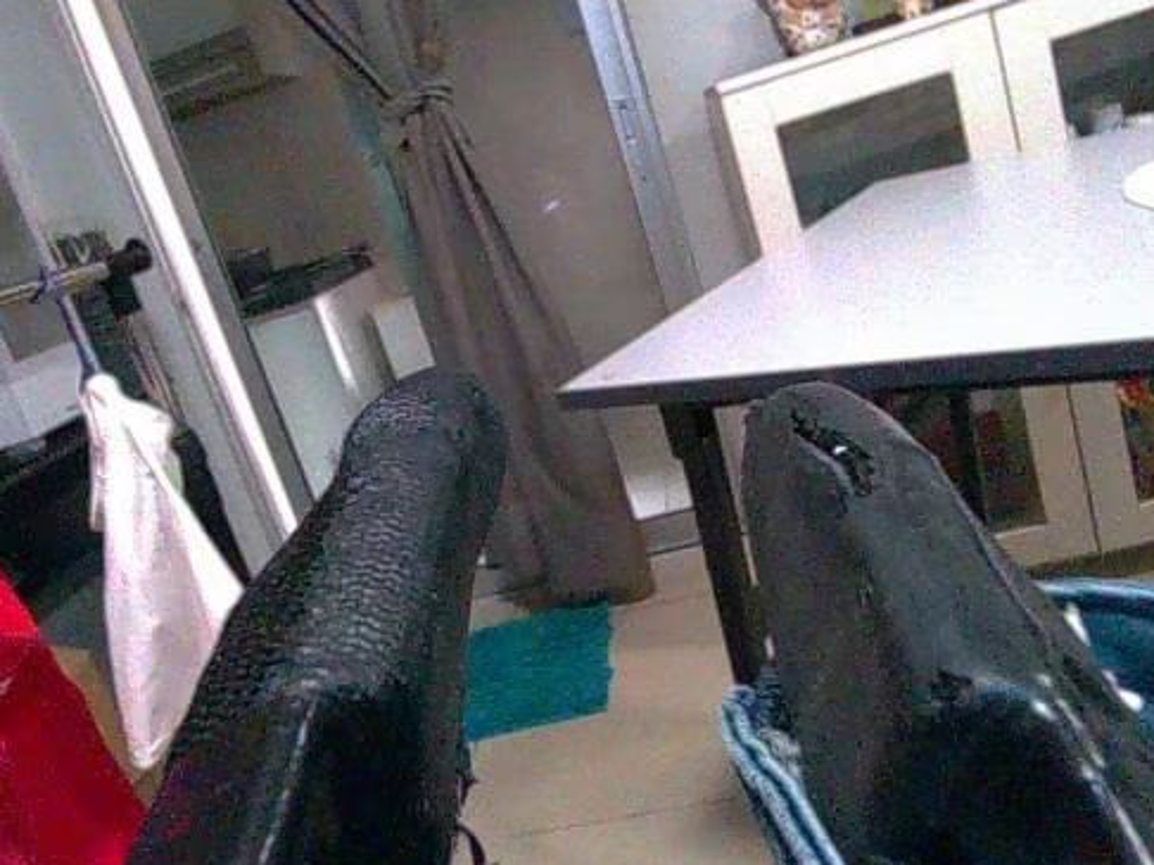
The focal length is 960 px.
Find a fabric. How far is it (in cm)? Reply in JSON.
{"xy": [169, 588], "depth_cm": 67.3}
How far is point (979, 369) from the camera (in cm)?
50.6
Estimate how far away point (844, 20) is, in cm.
144.6
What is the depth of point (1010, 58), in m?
1.192
